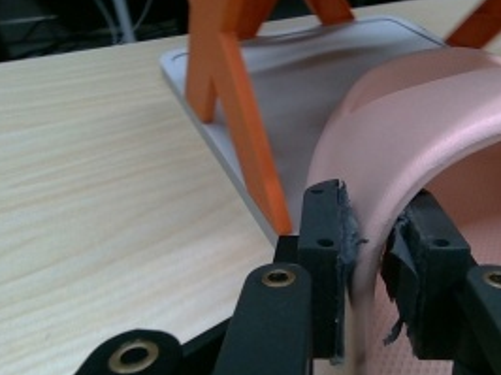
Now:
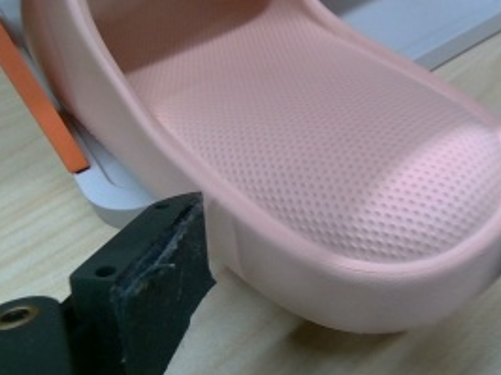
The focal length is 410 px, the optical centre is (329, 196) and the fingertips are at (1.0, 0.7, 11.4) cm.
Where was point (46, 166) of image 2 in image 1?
[241, 225]
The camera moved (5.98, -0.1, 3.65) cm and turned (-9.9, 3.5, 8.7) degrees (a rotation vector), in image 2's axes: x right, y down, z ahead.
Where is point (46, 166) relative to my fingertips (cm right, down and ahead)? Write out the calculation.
In image 1: (241, 225)
Lens distortion: small
With the camera's turn undone = (241, 225) rotated by (9.9, -3.5, -8.7) degrees = (215, 169)
Shift in x = 215 − 46 = 169 px
Pixels from centre = 215 − 329 = -114 px
Depth = (focal length × move right − pixels from centre × move ahead) ÷ shift = (410 × 5.98 − (-114) × 3.65) ÷ 169 = (2451.8 − (-416.1)) ÷ 169 = 2867.9 ÷ 169 = 17.0 cm
Right of the camera ≈ -11.9 cm
Down from the camera ≈ -1.2 cm
From the fingertips = (right, down, depth) − fingertips = (-11.9, -1.2, 17.0) − (1.0, 0.7, 11.4) = (-12.9, -1.9, 5.6) cm
Between the fingers? no
